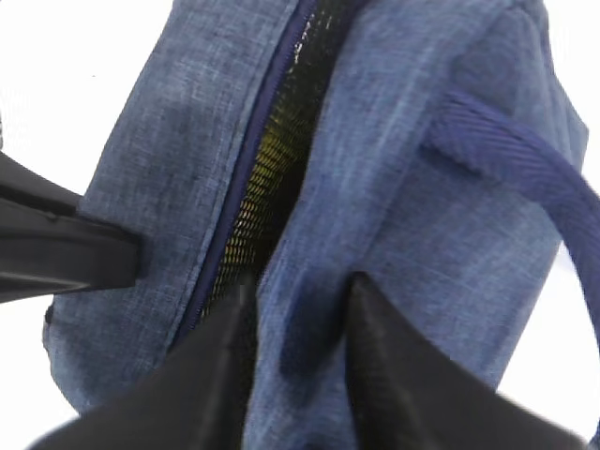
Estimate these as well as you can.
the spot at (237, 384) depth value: 92 millimeters
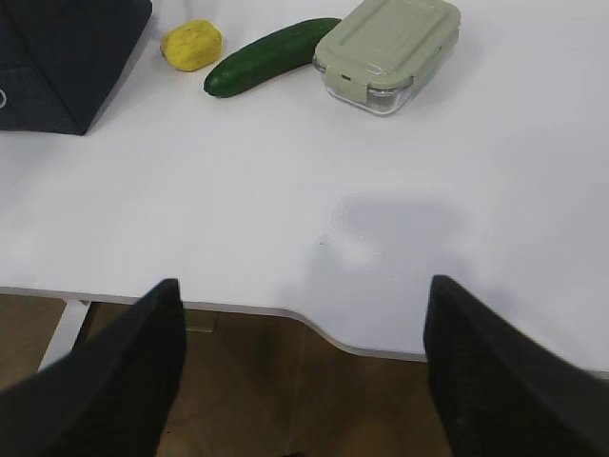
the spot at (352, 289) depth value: 366 millimeters
